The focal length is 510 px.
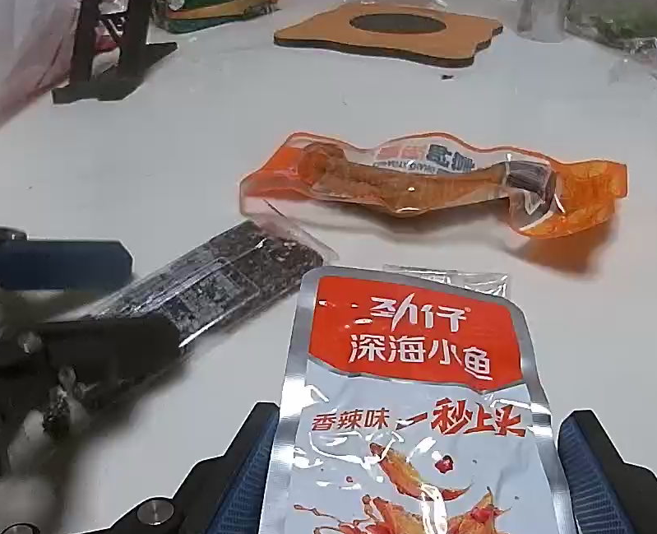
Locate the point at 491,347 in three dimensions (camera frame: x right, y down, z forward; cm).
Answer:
(4.4, 2.2, 13.1)

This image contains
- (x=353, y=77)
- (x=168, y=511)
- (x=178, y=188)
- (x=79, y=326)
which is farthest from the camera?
(x=353, y=77)

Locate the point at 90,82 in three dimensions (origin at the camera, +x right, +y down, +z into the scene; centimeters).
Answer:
(-20.8, -15.4, 37.6)

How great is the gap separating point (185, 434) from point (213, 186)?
139mm

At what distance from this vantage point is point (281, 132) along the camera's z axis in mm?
292

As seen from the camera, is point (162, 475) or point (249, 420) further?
point (162, 475)

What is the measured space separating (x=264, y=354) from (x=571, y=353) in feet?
0.348

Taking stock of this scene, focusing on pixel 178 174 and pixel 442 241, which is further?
pixel 178 174

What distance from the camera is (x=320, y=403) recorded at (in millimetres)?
116

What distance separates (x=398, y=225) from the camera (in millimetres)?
218

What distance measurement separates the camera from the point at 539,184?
21.4 cm

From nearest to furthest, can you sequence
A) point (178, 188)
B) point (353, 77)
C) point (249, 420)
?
point (249, 420), point (178, 188), point (353, 77)

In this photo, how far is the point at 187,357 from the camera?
0.167m

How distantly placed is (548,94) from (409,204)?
8.33 inches

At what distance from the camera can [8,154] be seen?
1.018 feet

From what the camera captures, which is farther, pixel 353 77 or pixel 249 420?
pixel 353 77

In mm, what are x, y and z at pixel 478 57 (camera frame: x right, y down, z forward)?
(126, -187, 404)

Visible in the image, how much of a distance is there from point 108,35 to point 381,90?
254mm

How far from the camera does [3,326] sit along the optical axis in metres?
0.182

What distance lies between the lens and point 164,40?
19.15 inches

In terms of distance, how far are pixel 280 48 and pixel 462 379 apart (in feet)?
1.275

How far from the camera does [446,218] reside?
0.724ft

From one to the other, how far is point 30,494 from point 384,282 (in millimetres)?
132
